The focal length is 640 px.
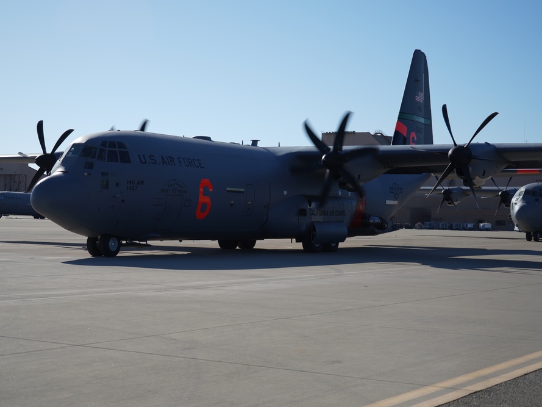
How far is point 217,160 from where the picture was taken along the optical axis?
25534 mm

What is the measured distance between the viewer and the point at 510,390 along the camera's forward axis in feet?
19.5

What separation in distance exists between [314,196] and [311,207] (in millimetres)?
737

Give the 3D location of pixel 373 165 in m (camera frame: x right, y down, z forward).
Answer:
(4.50, -1.66, 28.33)

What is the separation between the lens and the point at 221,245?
30109 mm

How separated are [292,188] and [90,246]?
9.80 metres

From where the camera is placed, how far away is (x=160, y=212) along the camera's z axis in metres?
22.9

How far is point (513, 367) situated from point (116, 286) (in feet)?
28.3

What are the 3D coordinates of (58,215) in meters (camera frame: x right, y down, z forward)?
(-6.79, 0.39, 20.51)

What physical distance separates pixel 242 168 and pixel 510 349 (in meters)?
19.5

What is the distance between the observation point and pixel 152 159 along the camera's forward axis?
22784 mm

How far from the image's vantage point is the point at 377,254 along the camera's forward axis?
1108 inches

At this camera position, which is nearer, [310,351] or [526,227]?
[310,351]

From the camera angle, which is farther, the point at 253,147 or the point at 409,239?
the point at 409,239

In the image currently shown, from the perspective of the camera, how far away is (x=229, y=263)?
66.6 feet

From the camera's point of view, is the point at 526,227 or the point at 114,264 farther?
the point at 526,227

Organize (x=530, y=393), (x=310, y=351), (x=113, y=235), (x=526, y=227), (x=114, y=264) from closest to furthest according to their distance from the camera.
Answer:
(x=530, y=393) < (x=310, y=351) < (x=114, y=264) < (x=113, y=235) < (x=526, y=227)

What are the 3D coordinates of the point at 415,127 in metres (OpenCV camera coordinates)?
(8.30, -4.34, 37.09)

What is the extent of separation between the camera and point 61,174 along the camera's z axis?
20.9 meters

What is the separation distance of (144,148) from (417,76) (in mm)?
20298

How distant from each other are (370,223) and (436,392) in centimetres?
2615

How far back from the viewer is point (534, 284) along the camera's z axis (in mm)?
15572

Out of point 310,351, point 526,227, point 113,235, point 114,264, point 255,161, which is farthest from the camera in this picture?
point 526,227
